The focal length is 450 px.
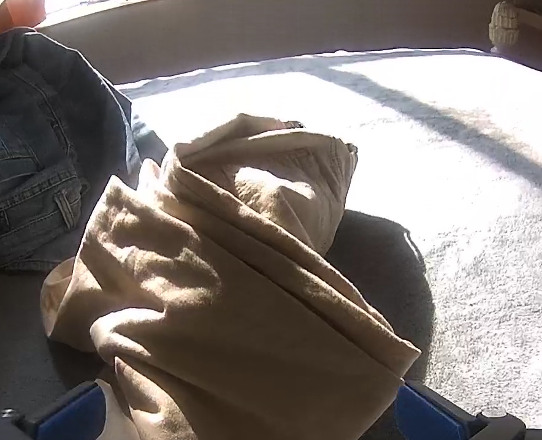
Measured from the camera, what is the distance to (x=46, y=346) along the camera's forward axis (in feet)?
1.123

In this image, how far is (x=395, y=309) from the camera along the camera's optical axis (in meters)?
0.334

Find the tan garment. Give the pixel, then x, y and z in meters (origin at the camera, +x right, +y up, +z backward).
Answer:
(220, 287), at (-0.026, -0.034, -0.228)

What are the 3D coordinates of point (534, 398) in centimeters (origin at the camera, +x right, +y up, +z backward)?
(18.4, -11.6, -25.9)

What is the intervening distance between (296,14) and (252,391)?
1.542 metres

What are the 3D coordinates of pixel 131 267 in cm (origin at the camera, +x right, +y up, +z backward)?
(-7.9, -2.6, -24.9)

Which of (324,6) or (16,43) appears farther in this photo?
(324,6)

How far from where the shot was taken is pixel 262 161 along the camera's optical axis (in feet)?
0.883

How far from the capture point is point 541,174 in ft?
1.466

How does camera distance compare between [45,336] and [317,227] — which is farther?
[45,336]

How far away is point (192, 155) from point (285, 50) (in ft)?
4.776

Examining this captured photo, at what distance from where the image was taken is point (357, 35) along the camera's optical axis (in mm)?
1579

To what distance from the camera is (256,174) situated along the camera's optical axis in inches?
10.12

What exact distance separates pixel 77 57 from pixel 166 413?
0.465 m

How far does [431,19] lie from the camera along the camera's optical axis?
5.079 ft

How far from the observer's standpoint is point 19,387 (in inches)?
12.29

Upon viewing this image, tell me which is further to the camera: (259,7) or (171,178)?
(259,7)

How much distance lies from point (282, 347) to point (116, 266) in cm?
10.9
